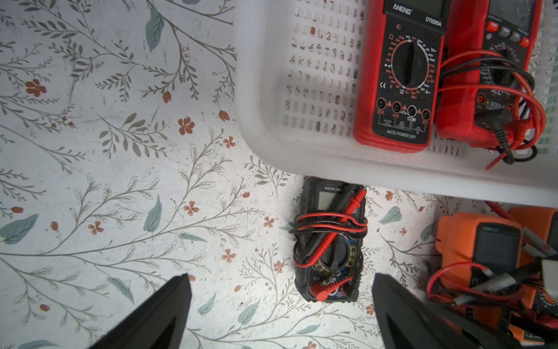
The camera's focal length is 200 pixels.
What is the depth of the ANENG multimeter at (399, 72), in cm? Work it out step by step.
True span ≈ 8.4 cm
Endpoints: (362, 68), (437, 77)
Span in pixels = √((437 − 362)² + (77 − 68)²) = 76 px
Depth = focal length × true span / span in pixels = 200 × 8.4 / 76 = 22.1 cm
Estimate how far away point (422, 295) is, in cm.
26.5
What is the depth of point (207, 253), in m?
0.209
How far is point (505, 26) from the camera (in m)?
0.201
